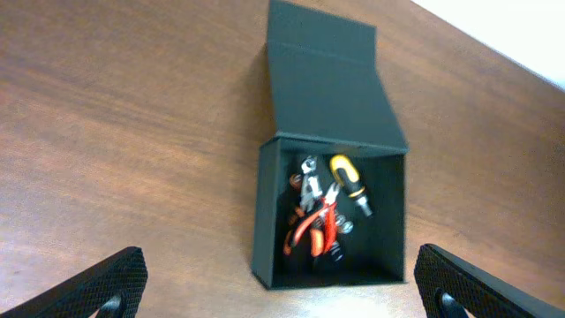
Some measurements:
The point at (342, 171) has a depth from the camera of 0.434 meters.
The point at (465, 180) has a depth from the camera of 0.551 meters.
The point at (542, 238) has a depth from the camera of 0.604 meters.
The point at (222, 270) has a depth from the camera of 0.390 meters.
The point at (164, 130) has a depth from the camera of 0.387 meters.
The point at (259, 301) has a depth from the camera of 0.401 meters.
